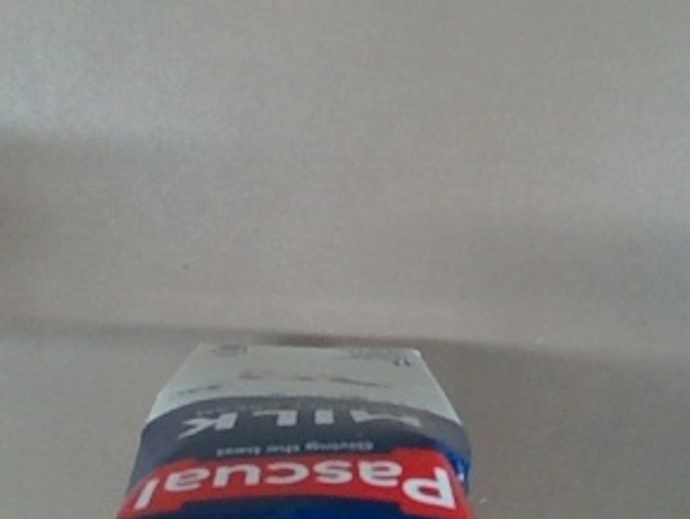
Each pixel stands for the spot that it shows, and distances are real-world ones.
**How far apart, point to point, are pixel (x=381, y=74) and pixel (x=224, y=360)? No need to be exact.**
approximately 15 centimeters

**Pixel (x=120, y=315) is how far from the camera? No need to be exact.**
approximately 36 centimeters

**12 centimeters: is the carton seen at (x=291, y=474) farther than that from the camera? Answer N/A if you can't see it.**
yes

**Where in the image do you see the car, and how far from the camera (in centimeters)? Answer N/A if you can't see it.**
N/A

